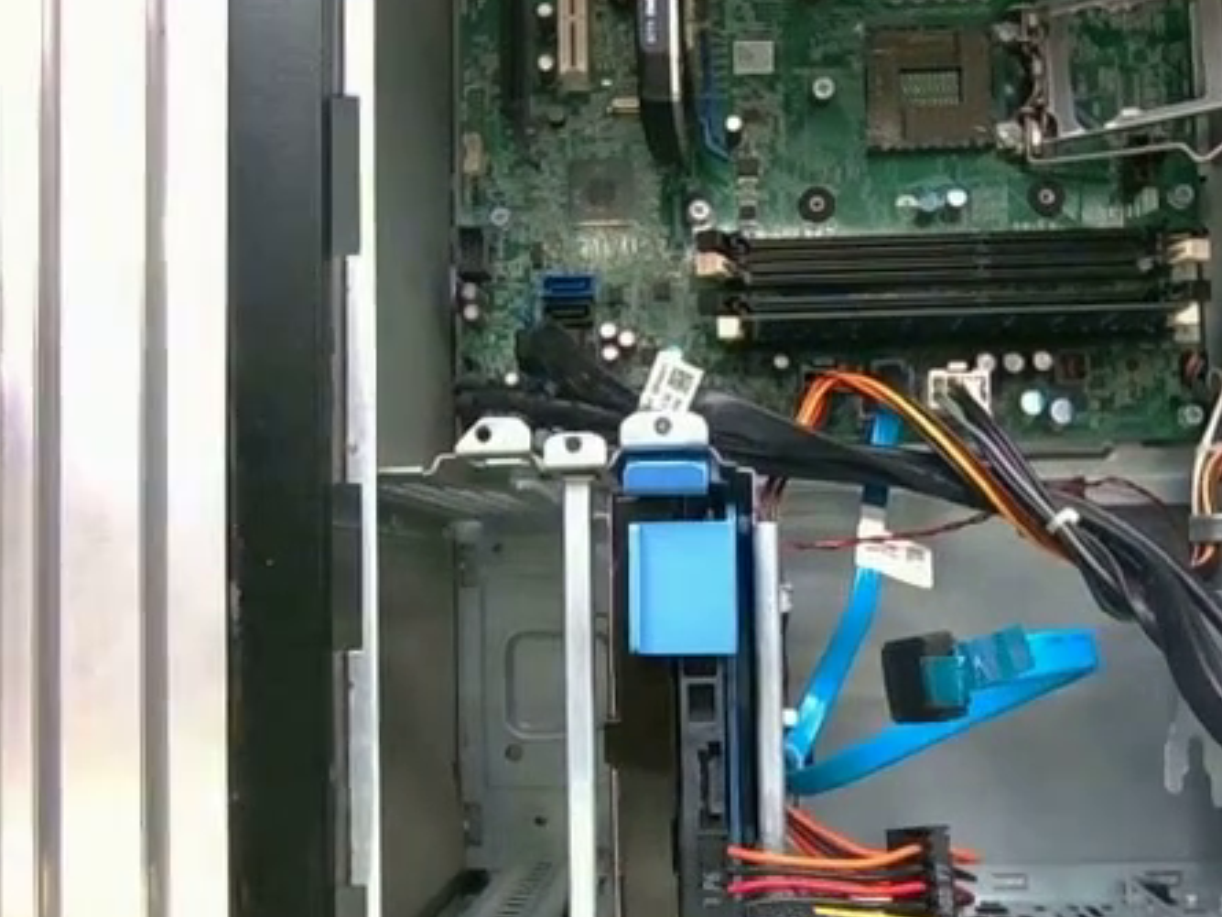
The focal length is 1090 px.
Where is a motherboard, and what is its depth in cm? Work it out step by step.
Position in the image: (753, 83)
Endpoints: (457, 157), (1195, 157)
Size in pixels = 1195 - 457 = 738 px
Actual size ≈ 24.2 cm
Distance = focal length × actual size / size in pixels = 1090 × 24.2 / 738 = 35.7 cm
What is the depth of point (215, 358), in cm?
38.7
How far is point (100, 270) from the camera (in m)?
0.391
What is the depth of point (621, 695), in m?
0.219
